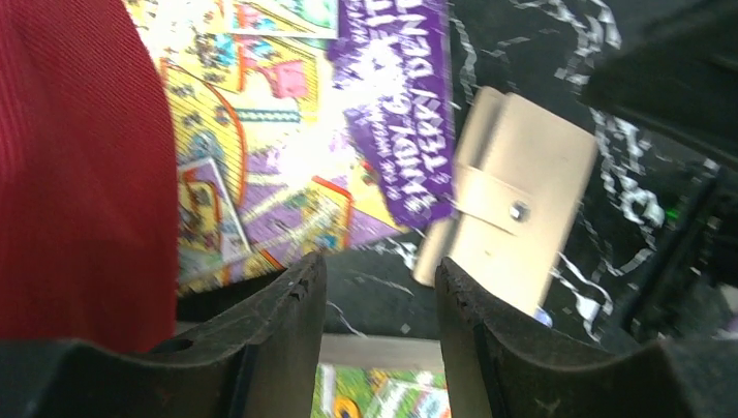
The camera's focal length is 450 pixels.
Prompt: Where along the depth axis is the surface at (301, 147), counting from the camera?
Response: 17.1 centimeters

Prompt: Estimate how far from the lens the surface at (591, 18) is.
Response: 24.5 centimeters

Prompt: Is distance camera to the surface at (685, 284) smaller than 10 centimeters? Answer yes or no.
Response: no

Prompt: Which one is closer up, the surface at (663, 328) or the surface at (252, 271)?
Response: the surface at (252, 271)

Prompt: From the camera's point of view, is the surface at (719, 151) or the surface at (157, 59) farther away?
Response: the surface at (157, 59)

